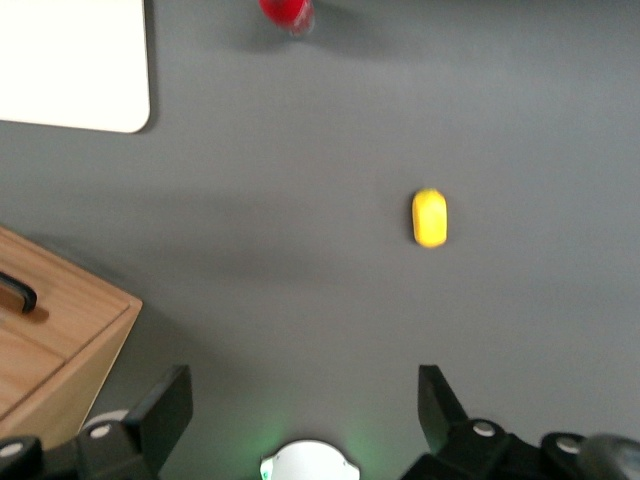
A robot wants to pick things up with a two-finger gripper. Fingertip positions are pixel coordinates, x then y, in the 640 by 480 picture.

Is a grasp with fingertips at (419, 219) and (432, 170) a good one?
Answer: No

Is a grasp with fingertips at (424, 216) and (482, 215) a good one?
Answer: No

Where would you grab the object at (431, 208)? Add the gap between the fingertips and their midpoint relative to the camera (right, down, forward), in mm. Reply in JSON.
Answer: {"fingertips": [[404, 217], [447, 214]], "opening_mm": 61, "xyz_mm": [145, -35, 548]}

